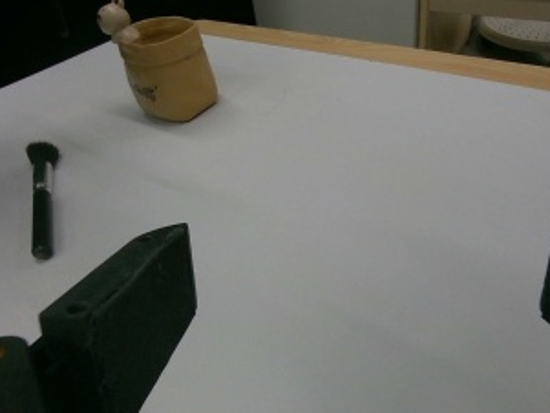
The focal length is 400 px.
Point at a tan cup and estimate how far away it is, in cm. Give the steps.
Position in the image: (169, 74)
Opposite edges: (128, 83), (206, 57)
Size in the image = sqrt((206 - 128)^2 + (83 - 57)^2) = 82 px
Physical size: about 7.7 cm
Depth = focal length * physical size / size in the image = 400 * 7.7 / 82 = 37.6 cm
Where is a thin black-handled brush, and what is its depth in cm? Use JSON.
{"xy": [42, 154], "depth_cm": 35.0}
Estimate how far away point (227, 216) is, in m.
0.284
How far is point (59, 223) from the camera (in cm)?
29.7
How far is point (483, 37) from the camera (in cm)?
187.5
